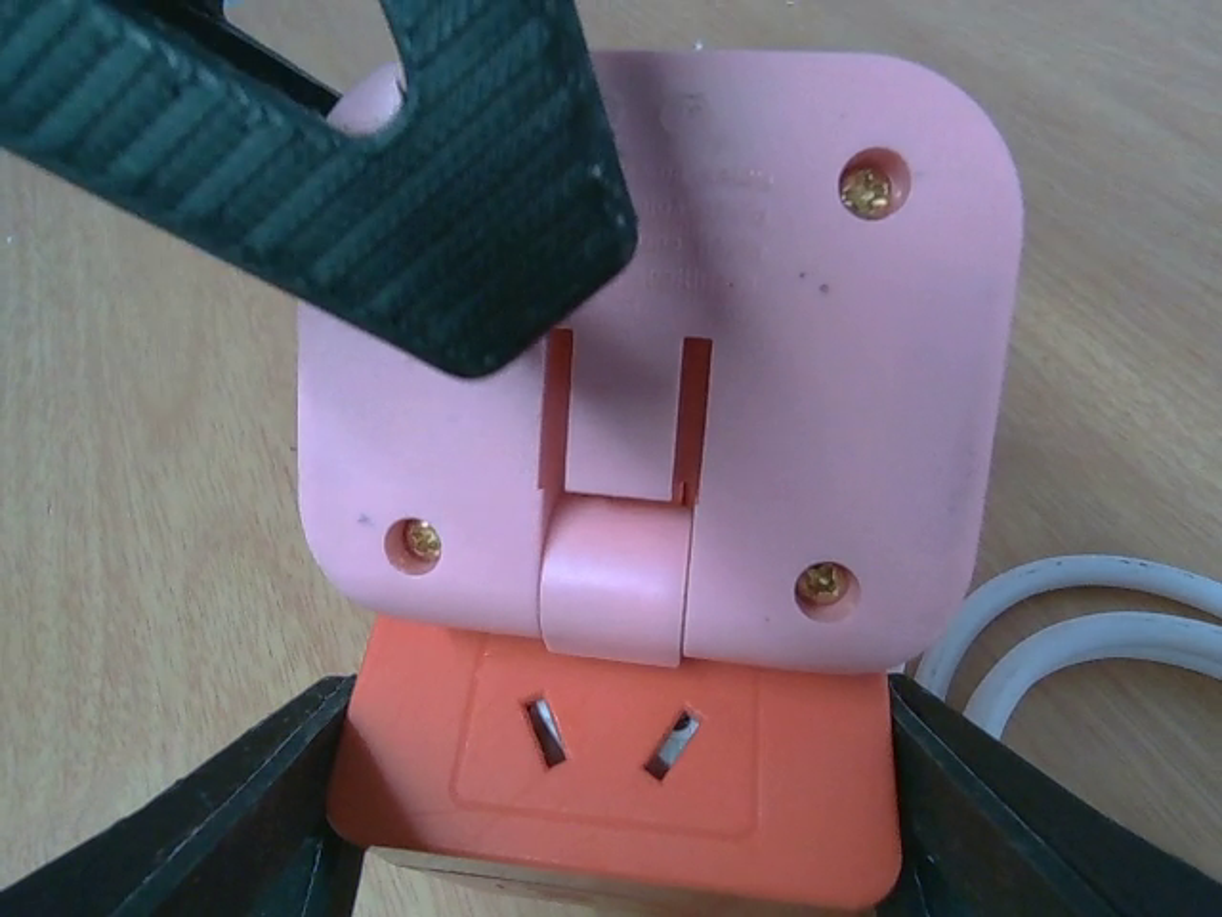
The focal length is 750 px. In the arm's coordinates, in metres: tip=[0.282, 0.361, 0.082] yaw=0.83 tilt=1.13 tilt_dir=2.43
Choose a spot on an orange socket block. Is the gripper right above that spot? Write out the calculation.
Orange socket block: pixel (611, 784)
Spot straight below the gripper: (610, 719)
Gap right in the picture ≈ 0.001 m
Gap up in the picture ≈ -0.013 m
Picture right, in the arm's axes = (cos(yaw), sin(yaw)) = (cos(0.83), sin(0.83)) = (0.675, 0.738)
Picture up, in the arm's axes = (-sin(yaw), cos(yaw)) = (-0.738, 0.675)
Move = gap right · picture right + gap up · picture up = 0.001 · (0.675, 0.738) + (-0.013) · (-0.738, 0.675) = (0.010, -0.008) m
New position = tip + move = (0.282, 0.361) + (0.010, -0.008) = (0.292, 0.353) m
Distance to move = √(0.010² + (-0.008)²) = 0.013 m
Lined up (within 0.02 m)? 0.013 < 0.02, so yes
